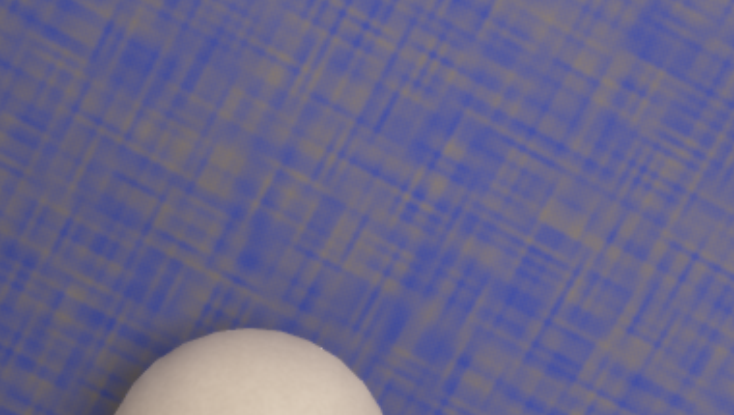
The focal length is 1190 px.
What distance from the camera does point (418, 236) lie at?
7.51 inches

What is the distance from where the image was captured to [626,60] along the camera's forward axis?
18.7 centimetres

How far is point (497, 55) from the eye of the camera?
18.6cm

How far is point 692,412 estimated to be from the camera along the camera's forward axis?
0.196 metres

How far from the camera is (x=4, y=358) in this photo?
0.631ft

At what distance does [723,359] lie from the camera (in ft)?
0.640

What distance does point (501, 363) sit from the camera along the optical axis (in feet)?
0.638
